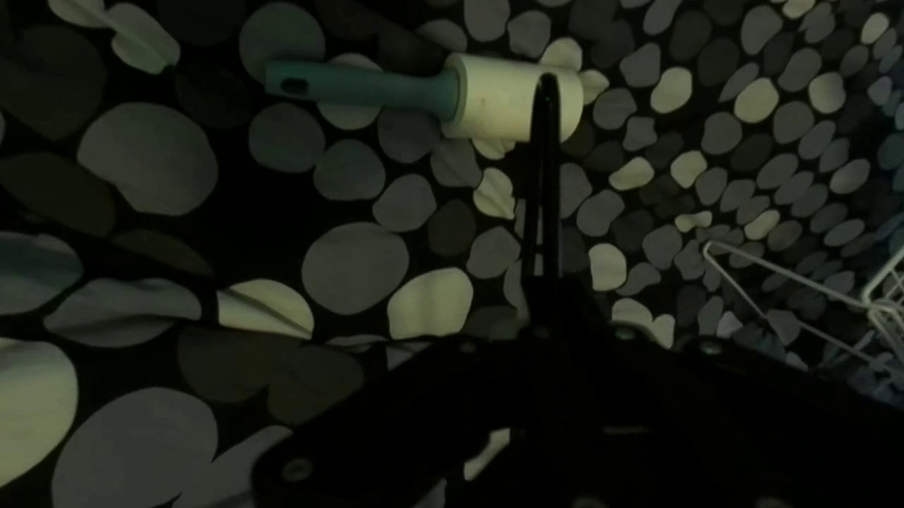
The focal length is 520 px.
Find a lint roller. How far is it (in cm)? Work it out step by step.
Pixel: (475, 96)
Opposite edges: (265, 85), (583, 102)
Size in the image = √((583 - 265)² + (102 - 85)²) = 318 px
True size ≈ 23.3 cm
Depth = focal length × true size / size in the image = 520 × 23.3 / 318 = 38.1 cm
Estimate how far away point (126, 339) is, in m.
0.34
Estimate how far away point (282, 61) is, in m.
0.34
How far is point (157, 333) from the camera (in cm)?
35.6
